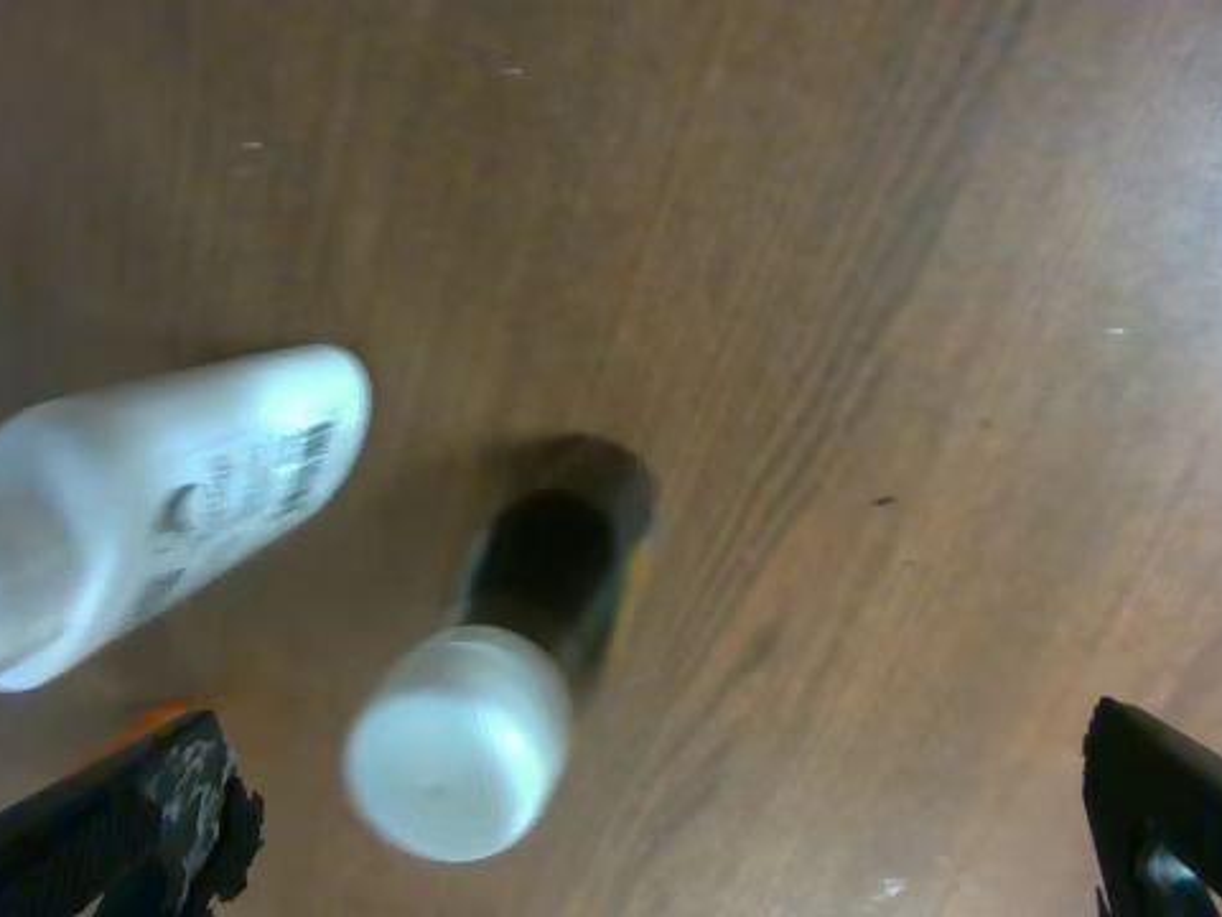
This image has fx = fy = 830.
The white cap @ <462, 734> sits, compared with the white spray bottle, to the right in the photo.
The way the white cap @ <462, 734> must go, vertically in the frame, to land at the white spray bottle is up.
